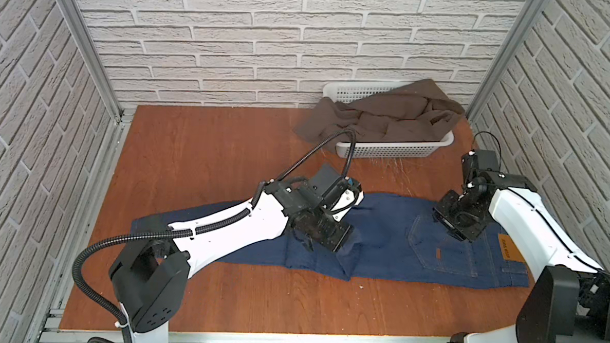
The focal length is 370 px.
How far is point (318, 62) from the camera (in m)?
1.141
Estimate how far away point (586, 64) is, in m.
0.823
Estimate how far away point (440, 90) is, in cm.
116.4
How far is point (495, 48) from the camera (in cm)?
110.0
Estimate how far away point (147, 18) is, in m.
1.020
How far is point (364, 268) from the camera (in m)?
0.900
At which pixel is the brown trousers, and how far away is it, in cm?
(418, 110), 115.0 cm
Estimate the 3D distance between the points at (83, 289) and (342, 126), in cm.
80.0
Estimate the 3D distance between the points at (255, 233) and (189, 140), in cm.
67.7
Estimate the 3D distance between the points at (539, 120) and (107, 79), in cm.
123.7
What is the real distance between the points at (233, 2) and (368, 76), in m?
0.479
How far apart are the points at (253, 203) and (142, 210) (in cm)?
56.0
